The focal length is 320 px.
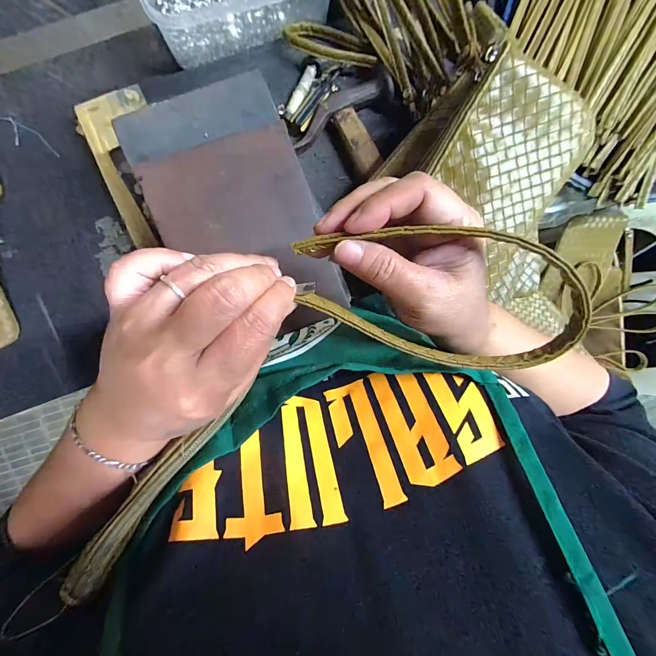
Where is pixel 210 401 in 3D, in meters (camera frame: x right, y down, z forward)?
(-0.049, 0.031, 0.134)

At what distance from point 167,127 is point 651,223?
2.519ft

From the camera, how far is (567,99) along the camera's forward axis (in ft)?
0.814

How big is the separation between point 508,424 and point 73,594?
0.797 feet

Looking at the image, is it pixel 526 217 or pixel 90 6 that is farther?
pixel 90 6

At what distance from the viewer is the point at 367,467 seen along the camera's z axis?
7.12 inches

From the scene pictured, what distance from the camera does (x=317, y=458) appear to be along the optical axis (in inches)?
7.33

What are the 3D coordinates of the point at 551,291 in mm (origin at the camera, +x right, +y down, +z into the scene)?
(428, -69, 614)

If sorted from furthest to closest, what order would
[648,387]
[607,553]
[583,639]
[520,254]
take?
[648,387]
[520,254]
[607,553]
[583,639]

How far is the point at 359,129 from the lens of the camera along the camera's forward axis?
355 millimetres

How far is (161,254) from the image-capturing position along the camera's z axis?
146mm

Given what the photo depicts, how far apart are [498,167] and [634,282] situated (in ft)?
2.024

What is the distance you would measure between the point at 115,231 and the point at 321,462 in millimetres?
364

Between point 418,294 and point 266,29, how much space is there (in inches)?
15.80

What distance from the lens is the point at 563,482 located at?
0.169 metres

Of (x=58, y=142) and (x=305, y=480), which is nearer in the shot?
(x=305, y=480)

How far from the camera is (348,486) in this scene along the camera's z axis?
0.174 meters

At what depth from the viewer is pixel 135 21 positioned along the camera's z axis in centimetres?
35.6

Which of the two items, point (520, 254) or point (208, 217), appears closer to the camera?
point (208, 217)

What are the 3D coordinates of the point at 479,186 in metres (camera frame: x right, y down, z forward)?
(0.125, -0.116, 0.265)

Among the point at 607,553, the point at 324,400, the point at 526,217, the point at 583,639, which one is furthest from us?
the point at 526,217

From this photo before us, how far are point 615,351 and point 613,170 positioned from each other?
42.4 cm

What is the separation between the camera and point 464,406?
0.188 meters
